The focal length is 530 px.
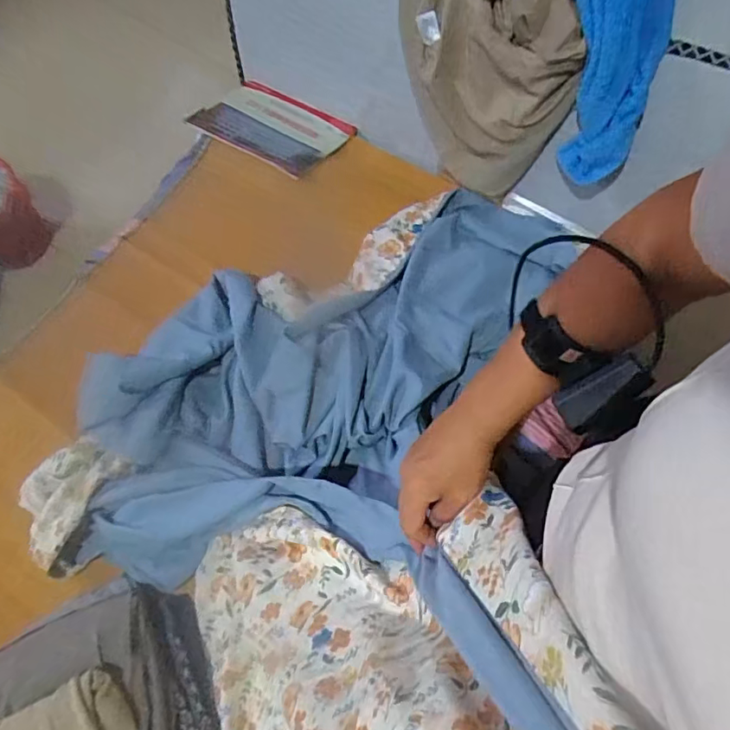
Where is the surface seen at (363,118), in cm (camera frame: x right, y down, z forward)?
(-0.3, -49.7, 107.0)

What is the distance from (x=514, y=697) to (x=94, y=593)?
2.216ft

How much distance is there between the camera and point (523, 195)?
3.173 feet

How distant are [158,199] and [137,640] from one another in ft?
2.65

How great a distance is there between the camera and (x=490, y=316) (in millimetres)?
869

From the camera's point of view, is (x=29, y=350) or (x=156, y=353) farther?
(x=29, y=350)

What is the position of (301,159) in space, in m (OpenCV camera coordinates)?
(-0.122, -0.395, 1.019)

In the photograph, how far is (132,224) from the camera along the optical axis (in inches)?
41.51

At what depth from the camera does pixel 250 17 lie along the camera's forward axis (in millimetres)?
1030

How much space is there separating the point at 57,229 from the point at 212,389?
3.352 ft

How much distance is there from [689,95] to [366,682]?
2.675 feet

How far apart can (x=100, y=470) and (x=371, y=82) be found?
2.674ft

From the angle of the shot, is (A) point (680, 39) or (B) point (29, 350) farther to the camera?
(B) point (29, 350)

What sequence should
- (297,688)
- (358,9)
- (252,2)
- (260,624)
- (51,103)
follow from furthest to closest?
(51,103) > (252,2) > (358,9) > (260,624) > (297,688)

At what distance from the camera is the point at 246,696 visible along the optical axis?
71.2cm

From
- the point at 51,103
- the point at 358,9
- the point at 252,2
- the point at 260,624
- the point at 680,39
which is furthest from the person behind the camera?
the point at 51,103

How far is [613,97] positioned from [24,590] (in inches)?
43.43

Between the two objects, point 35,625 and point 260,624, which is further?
point 35,625

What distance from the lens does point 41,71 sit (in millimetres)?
1792

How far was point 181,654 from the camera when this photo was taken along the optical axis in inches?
28.62

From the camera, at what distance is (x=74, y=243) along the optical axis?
5.055 feet

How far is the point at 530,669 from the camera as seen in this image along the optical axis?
283mm

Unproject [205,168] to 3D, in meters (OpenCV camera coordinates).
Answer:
(-0.311, -0.383, 1.031)
